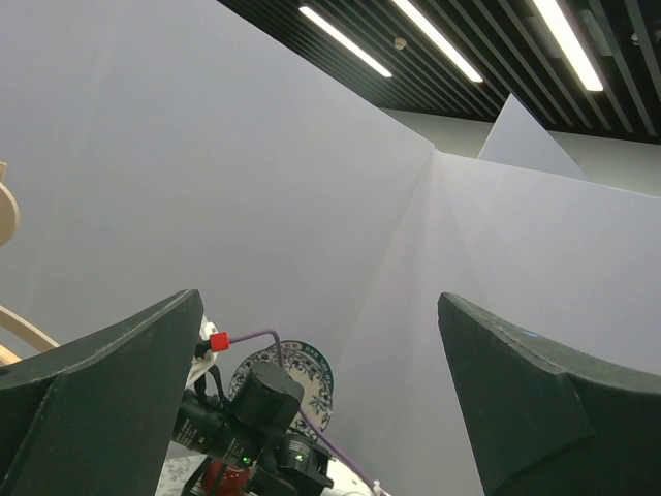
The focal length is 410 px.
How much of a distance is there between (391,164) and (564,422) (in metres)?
1.051

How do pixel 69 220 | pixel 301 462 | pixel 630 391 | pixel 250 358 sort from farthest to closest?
pixel 250 358 > pixel 69 220 > pixel 301 462 > pixel 630 391

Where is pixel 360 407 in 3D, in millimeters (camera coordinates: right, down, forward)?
(109, 440, 1141)

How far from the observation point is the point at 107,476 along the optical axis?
8.7 centimetres

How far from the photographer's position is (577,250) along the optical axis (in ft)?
2.607

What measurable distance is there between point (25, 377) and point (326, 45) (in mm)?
3853

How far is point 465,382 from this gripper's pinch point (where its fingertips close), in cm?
5.7

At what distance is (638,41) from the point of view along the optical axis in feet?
7.320

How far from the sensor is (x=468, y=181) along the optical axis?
3.344 feet

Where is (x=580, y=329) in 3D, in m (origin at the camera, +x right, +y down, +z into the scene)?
(0.496, 0.148, 0.768)

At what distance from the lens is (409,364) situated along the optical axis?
1.045 metres

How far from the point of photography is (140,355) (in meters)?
0.101

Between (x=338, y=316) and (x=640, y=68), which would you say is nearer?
(x=338, y=316)

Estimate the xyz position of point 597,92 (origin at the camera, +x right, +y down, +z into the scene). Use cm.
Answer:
(195.8, -113.2, 284.6)

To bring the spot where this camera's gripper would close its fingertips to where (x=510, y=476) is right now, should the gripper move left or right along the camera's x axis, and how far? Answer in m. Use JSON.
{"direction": "right", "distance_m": 0.045}

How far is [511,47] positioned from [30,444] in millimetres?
3199

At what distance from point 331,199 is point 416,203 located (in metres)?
0.271

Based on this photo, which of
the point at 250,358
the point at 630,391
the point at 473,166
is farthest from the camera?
the point at 473,166

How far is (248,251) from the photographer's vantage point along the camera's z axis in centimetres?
93.3

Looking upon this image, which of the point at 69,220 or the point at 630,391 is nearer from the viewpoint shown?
the point at 630,391

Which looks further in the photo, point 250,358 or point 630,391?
point 250,358

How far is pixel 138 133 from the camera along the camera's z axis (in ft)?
2.372

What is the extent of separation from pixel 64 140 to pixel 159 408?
70.7 cm

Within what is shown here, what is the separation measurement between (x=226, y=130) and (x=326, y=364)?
567 millimetres

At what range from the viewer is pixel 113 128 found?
69.8cm

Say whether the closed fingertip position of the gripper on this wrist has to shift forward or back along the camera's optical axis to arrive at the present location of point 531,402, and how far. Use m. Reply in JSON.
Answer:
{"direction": "back", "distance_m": 0.065}

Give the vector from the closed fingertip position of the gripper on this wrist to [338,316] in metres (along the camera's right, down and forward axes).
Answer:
(0.047, 0.168, 1.017)
